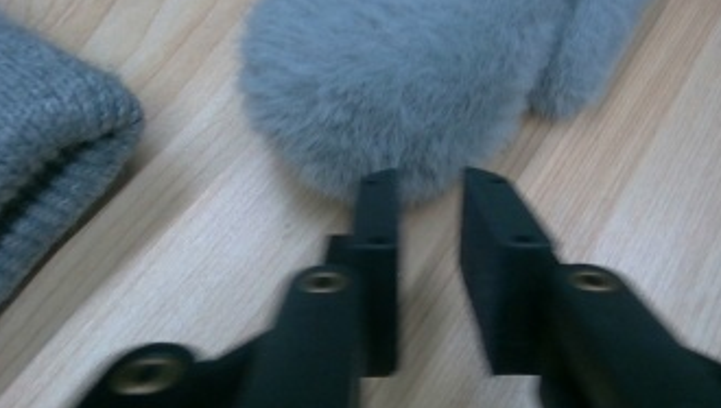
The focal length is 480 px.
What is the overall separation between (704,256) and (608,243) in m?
0.027

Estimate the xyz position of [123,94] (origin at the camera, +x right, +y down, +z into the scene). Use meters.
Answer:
(-0.056, -0.026, 0.117)

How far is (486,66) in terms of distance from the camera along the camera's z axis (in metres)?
0.104

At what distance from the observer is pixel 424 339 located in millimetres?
116

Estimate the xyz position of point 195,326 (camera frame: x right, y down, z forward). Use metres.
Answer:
(-0.041, 0.030, 0.120)

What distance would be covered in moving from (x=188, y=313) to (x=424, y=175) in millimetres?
68

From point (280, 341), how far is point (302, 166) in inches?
1.86

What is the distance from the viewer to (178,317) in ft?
0.397

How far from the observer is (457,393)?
4.32 inches

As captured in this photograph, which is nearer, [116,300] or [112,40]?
[116,300]

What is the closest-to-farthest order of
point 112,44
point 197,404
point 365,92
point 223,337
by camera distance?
point 197,404
point 365,92
point 223,337
point 112,44

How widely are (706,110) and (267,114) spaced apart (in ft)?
0.442

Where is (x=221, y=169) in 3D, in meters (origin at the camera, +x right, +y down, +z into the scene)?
(-0.039, -0.010, 0.138)

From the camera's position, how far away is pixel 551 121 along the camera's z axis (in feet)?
0.462

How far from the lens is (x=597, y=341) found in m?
0.058

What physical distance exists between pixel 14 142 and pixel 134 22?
75mm

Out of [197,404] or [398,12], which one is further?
[398,12]

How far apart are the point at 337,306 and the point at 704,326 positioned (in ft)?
0.339

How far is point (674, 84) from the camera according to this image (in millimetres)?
146

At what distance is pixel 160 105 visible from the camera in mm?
149

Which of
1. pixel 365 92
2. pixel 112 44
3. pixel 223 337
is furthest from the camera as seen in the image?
pixel 112 44

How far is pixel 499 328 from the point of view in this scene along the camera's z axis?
78 millimetres

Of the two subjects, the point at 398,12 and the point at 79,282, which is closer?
the point at 398,12
